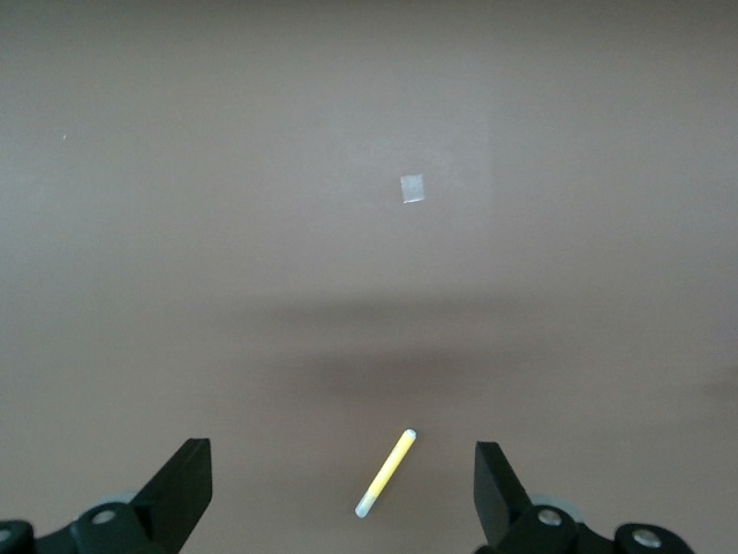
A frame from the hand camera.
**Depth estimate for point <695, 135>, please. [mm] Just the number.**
490

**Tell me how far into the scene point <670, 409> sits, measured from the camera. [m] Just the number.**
0.532

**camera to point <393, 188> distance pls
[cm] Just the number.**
52.0

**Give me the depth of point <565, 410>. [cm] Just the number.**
54.1

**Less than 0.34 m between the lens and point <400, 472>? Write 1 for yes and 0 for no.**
0

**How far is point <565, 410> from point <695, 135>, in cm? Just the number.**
34.5

